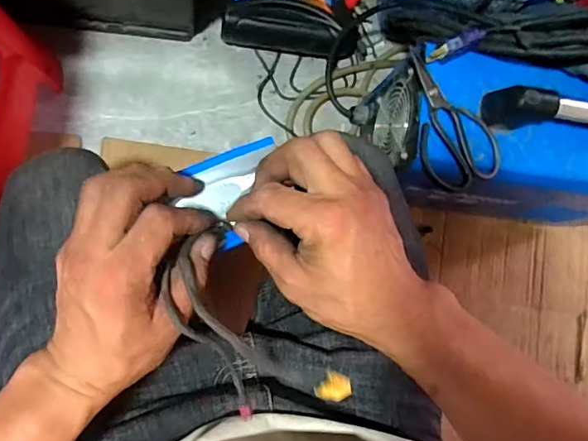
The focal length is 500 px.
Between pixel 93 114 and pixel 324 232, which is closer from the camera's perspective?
pixel 324 232

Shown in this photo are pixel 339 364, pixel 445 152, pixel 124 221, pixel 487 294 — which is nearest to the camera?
pixel 124 221

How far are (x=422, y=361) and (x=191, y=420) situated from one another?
190mm

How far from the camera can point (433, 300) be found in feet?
1.10

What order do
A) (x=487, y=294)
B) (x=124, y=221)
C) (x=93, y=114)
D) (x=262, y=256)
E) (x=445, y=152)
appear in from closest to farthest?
1. (x=124, y=221)
2. (x=262, y=256)
3. (x=445, y=152)
4. (x=93, y=114)
5. (x=487, y=294)

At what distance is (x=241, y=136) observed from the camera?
2.534 ft

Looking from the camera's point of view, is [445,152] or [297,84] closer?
[445,152]

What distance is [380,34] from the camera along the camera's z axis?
0.83 metres

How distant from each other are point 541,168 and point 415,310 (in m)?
0.36

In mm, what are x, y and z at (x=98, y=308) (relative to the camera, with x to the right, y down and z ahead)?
(-119, 54, 294)

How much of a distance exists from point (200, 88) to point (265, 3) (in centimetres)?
15.5

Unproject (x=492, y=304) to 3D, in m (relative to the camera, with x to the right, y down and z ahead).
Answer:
(0.321, 0.138, 0.833)

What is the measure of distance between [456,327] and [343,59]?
23.05 inches

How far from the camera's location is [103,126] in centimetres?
72.5

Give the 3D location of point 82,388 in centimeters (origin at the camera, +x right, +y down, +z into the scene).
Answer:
(-13.4, 10.7, 30.4)

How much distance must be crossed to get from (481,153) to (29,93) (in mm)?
540

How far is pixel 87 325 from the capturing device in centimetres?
30.1

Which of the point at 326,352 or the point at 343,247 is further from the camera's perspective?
the point at 326,352

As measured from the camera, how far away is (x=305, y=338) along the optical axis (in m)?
0.46

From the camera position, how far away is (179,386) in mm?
423

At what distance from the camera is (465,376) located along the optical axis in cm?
31.1

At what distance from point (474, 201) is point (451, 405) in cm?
42.9

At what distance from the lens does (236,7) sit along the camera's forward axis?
2.356 feet
